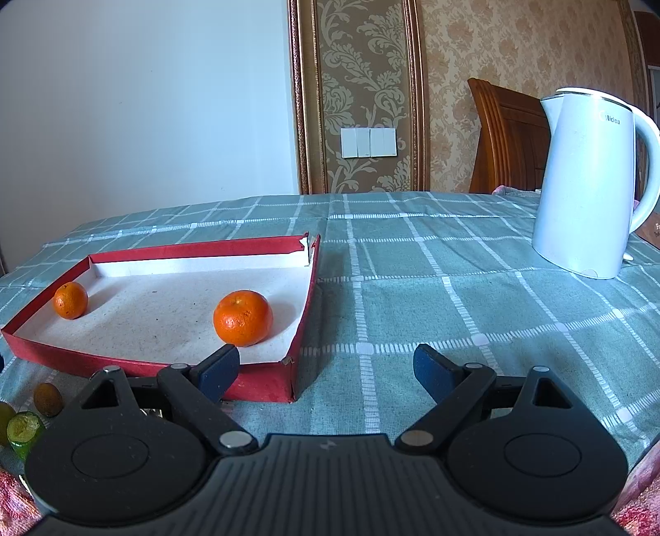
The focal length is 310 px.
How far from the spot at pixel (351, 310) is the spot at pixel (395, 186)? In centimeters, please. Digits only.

75.2

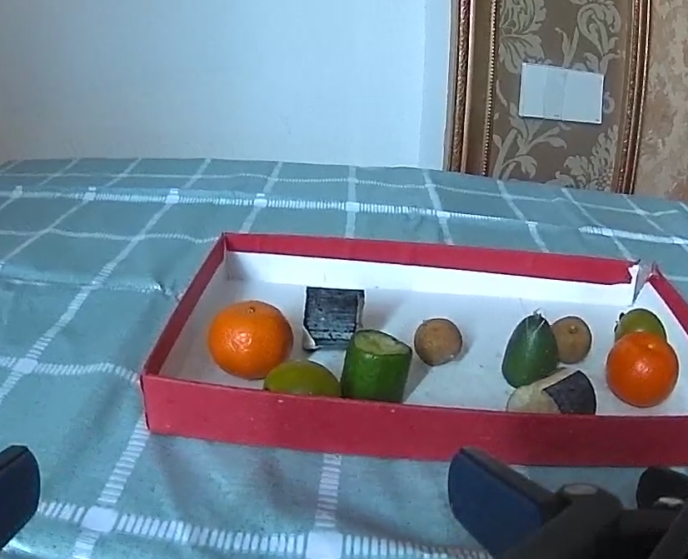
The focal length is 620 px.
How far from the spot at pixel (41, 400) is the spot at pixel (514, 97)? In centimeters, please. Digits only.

87.5

